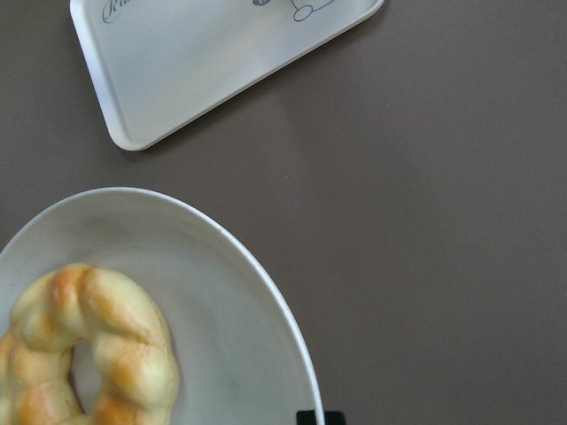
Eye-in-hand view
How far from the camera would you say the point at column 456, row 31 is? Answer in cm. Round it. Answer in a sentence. It's roughly 33 centimeters from the lens.
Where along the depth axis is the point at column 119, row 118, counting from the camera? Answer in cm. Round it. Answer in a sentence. The camera is 43 centimeters from the point at column 119, row 118.
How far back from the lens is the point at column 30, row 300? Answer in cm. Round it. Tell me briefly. Close to 20 centimeters.
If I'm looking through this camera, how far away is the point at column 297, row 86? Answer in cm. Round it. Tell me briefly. Roughly 37 centimeters.
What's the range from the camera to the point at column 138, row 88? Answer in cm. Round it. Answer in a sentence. The camera is 43 centimeters from the point at column 138, row 88.
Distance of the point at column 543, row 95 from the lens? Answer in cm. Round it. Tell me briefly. 31 centimeters, roughly.
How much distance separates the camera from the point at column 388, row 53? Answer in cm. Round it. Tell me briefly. 35 centimeters.
